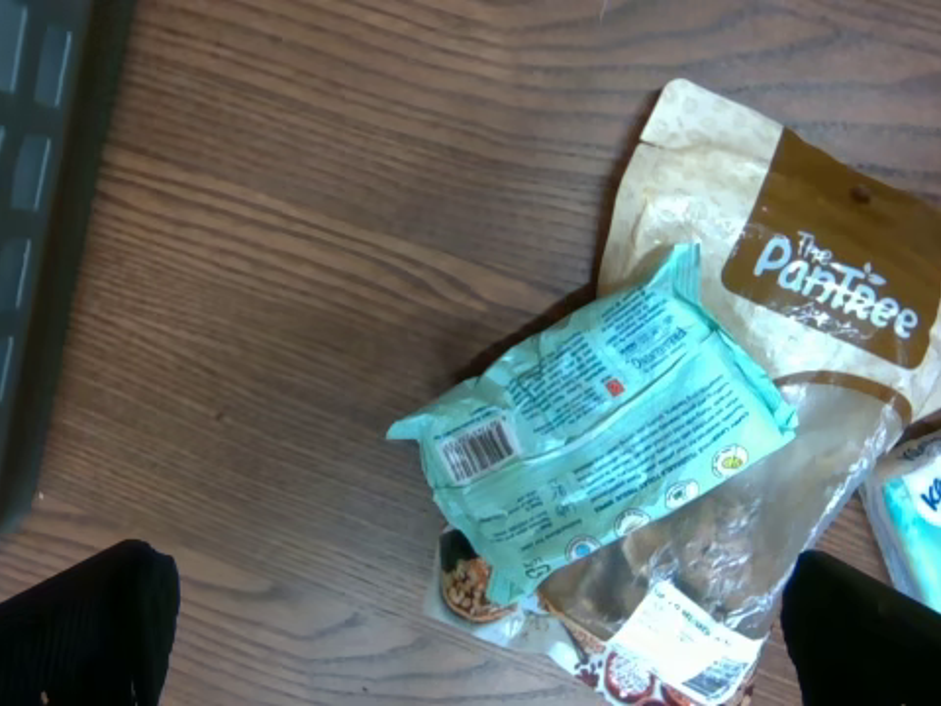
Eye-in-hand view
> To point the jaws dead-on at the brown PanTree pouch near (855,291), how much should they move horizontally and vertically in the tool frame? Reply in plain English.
Move 12.5 centimeters to the right and 0.0 centimeters up.
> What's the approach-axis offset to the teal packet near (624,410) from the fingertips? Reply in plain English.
11.4 centimeters or so.
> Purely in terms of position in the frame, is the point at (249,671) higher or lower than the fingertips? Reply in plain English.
The point at (249,671) is lower in the frame.
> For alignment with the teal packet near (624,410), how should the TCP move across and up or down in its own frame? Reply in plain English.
The sideways and vertical offset from the gripper's axis to the teal packet near (624,410) is 5.2 centimeters to the right and 3.9 centimeters down.
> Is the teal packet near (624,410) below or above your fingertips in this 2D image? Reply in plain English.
The teal packet near (624,410) appears above the fingertips in the 2D image.
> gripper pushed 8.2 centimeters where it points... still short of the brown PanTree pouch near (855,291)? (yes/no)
Yes
